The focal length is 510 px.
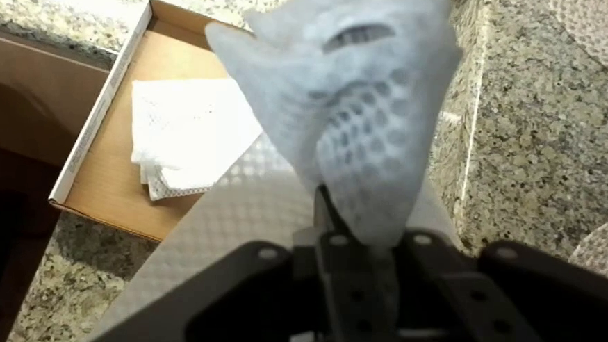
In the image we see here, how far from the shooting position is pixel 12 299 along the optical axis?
1256 millimetres

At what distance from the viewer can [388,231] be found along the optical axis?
0.463 ft

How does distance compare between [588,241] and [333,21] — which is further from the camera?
[588,241]

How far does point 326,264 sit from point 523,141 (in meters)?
0.62

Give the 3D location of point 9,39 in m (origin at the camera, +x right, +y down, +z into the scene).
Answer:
(-0.453, -0.202, 0.753)

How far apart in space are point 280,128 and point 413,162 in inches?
1.58

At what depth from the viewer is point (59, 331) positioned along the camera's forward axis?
0.58 metres

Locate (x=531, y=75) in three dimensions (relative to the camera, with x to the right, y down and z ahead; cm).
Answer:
(30.5, -12.9, 71.6)

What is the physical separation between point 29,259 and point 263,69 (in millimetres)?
1393

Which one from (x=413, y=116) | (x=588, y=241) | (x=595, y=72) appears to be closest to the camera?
(x=413, y=116)

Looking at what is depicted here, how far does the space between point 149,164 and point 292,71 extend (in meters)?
0.54

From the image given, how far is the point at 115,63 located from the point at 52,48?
0.511ft

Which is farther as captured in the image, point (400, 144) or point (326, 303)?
point (400, 144)

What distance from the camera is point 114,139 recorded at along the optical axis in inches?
26.45

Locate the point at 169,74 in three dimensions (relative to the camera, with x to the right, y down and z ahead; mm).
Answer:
(-194, -138, 719)

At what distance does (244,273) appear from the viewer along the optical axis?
0.371 ft

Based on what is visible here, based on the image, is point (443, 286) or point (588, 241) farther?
point (588, 241)

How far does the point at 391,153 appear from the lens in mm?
129

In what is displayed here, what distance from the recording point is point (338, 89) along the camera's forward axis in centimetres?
12.9

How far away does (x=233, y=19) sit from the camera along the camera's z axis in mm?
790

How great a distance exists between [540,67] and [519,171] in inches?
6.47

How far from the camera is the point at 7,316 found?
1.24 m

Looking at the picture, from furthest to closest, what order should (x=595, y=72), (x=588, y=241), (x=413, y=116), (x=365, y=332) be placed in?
(x=595, y=72)
(x=588, y=241)
(x=413, y=116)
(x=365, y=332)
